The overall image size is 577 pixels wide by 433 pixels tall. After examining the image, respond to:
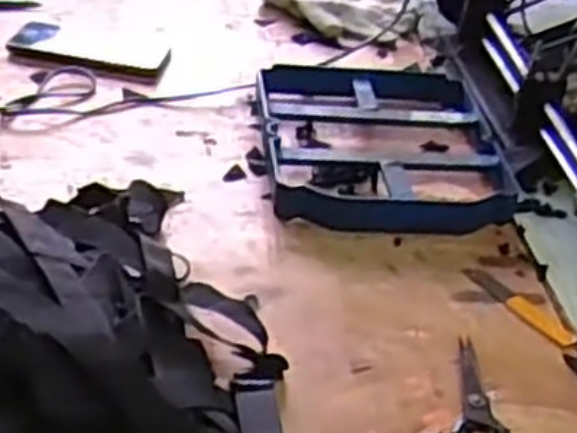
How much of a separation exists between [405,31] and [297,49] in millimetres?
135

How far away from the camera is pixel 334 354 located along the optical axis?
72.2 cm

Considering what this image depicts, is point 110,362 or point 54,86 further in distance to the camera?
point 54,86

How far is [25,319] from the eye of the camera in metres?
0.548

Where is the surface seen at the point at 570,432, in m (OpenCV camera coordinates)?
(0.198, 0.151, 0.677)

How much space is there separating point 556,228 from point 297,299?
259mm

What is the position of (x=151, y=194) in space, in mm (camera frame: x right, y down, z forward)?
(-107, -17, 772)

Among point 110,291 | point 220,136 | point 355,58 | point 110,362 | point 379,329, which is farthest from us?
point 355,58

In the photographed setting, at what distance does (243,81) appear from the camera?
41.26 inches

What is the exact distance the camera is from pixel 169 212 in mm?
849

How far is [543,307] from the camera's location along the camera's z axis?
2.537 ft

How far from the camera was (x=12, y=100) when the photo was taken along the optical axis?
3.198 ft

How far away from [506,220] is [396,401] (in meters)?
0.252

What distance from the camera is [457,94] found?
101.8 cm

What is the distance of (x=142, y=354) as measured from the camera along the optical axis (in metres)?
0.623

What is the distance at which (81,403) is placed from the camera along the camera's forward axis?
533mm

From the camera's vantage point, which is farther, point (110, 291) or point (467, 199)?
point (467, 199)

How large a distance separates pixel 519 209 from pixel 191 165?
0.996 ft

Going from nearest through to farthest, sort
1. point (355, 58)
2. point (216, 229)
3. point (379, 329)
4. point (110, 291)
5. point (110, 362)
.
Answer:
1. point (110, 362)
2. point (110, 291)
3. point (379, 329)
4. point (216, 229)
5. point (355, 58)

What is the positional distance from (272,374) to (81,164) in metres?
0.307

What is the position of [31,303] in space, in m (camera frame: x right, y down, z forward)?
(-0.150, 0.051, 0.576)

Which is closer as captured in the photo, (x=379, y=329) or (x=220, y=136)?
(x=379, y=329)

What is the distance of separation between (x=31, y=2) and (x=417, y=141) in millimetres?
499
